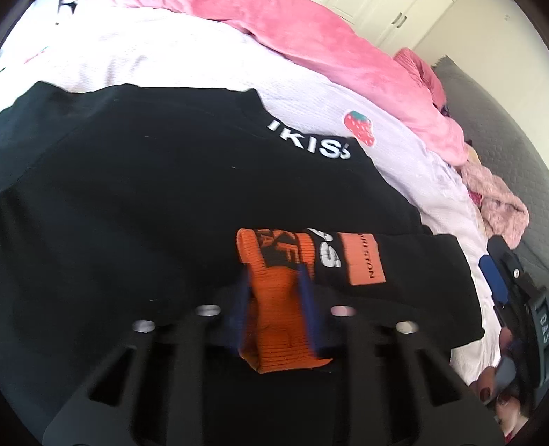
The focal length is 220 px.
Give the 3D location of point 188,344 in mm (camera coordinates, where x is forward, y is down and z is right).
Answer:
(58, 40, -28)

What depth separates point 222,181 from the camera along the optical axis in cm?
13.6

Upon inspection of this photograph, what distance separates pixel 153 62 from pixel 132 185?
0.636 ft

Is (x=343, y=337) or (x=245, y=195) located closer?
(x=343, y=337)

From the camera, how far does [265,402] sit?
0.281 feet

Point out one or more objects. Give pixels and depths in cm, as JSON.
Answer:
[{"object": "orange cuff", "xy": [274, 300], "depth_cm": 11.4}, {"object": "small black sweater", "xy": [141, 205], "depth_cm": 10.2}, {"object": "lilac bedspread", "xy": [190, 62], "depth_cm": 19.6}]

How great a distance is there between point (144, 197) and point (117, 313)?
0.07 m

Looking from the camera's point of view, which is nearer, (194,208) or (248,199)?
(194,208)

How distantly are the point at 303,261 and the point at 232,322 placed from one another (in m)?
0.07

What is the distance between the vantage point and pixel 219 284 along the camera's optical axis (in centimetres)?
10.8

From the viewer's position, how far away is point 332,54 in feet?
0.98

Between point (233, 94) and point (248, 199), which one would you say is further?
point (233, 94)

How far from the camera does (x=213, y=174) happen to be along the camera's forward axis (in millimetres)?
135

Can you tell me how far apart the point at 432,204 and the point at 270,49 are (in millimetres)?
403

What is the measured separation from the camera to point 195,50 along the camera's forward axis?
0.21 m

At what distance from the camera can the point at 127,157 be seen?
0.355 feet

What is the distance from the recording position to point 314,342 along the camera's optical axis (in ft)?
0.22

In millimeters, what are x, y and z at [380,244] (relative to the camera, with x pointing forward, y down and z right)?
(175, 20, 95)
